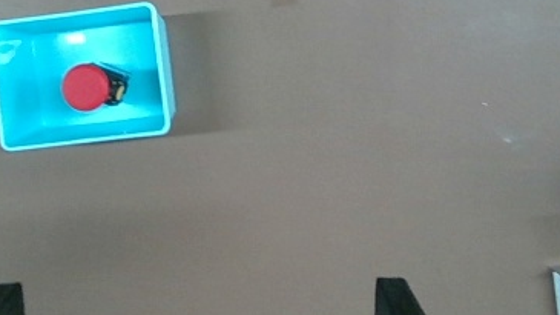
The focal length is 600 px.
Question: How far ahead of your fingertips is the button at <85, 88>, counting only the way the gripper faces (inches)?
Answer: Something like 12.3 inches.

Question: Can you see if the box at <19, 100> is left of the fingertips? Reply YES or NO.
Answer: YES

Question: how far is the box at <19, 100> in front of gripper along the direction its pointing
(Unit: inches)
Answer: About 14.4 inches along the axis.

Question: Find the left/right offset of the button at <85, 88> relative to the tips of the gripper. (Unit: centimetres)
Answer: Just about 11.4 centimetres to the left.

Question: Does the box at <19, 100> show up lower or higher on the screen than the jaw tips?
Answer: The box at <19, 100> is higher in the picture.

